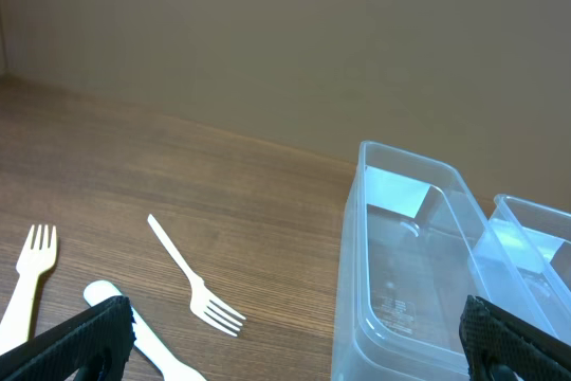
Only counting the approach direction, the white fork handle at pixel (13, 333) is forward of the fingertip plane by 93 millimetres.
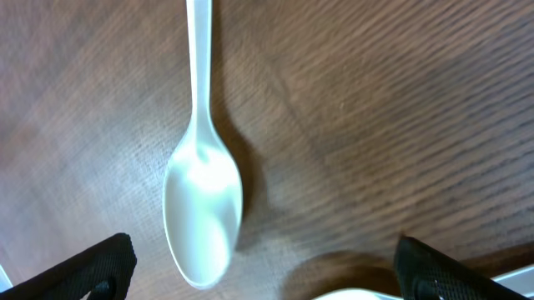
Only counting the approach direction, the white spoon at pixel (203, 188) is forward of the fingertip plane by 20 millimetres.
